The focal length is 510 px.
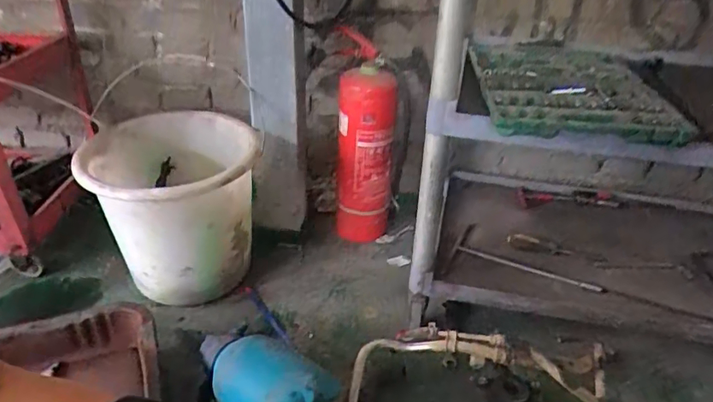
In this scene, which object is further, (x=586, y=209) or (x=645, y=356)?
(x=586, y=209)

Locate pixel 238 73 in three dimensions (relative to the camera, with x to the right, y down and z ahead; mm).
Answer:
(-215, -234, 943)

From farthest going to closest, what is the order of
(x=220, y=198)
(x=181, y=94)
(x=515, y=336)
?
(x=181, y=94)
(x=515, y=336)
(x=220, y=198)

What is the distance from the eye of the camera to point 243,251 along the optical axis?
1.051 m

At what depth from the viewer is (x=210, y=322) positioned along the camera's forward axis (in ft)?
3.293

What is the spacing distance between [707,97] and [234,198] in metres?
0.826

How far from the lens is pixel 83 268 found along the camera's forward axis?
1085 millimetres

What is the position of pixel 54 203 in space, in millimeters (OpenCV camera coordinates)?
(-653, 5, 1112)

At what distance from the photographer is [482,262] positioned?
99.5 cm

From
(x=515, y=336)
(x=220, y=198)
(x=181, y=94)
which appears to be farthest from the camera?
(x=181, y=94)

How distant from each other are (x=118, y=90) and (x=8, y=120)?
27.5 centimetres

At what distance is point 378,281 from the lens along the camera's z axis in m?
1.112

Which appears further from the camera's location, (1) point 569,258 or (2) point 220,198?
(1) point 569,258

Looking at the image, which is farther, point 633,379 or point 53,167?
point 53,167

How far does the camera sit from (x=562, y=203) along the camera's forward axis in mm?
1175

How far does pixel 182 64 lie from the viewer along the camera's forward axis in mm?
1031

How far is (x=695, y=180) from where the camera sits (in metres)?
1.330

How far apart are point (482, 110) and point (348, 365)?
50.8 centimetres

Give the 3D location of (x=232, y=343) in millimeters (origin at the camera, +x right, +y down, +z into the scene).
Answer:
(-196, 226, 818)

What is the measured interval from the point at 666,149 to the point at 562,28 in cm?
60.8

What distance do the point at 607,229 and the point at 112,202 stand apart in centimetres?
99.6

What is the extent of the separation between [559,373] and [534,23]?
0.794 metres

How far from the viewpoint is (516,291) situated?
931 millimetres
